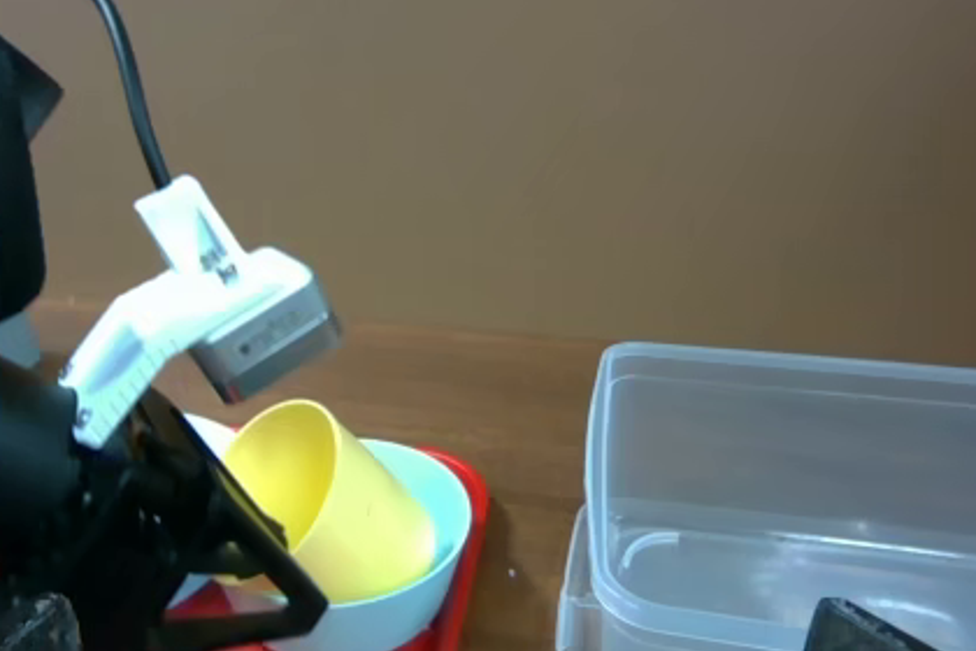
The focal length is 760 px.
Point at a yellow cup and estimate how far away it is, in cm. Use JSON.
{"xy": [359, 528], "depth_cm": 30.7}
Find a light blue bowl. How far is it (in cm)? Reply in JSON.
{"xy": [368, 626], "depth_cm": 30.6}
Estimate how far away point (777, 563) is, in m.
0.375
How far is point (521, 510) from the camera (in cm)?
42.0
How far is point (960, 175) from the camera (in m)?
0.521
